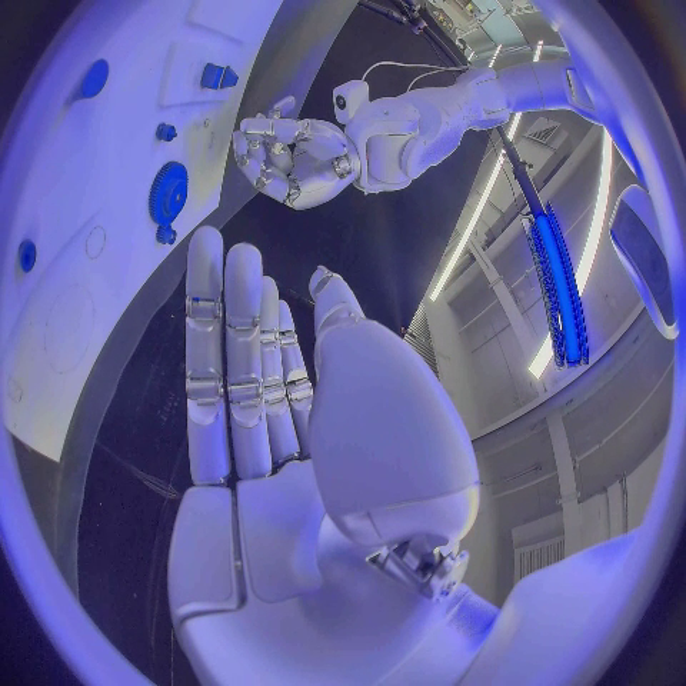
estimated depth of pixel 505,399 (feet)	6
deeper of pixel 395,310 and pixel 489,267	pixel 489,267
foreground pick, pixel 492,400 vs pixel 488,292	pixel 492,400
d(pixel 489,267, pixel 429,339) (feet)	4
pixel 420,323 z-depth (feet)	6
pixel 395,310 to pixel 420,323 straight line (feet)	3
